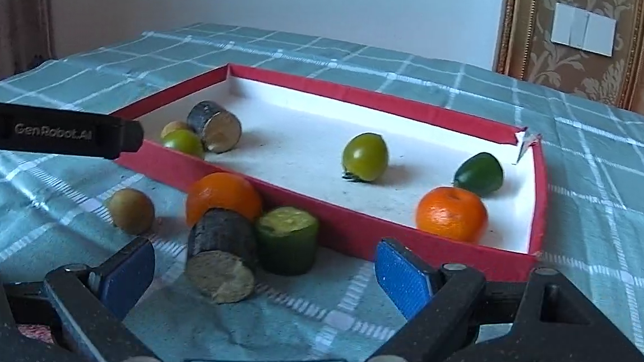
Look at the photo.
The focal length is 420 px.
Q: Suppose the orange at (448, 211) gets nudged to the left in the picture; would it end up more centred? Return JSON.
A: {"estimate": "yes"}
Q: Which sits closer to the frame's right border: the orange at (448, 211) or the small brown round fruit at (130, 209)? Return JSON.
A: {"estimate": "the orange"}
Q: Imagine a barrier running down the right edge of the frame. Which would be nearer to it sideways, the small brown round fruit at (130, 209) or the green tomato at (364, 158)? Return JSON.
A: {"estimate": "the green tomato"}
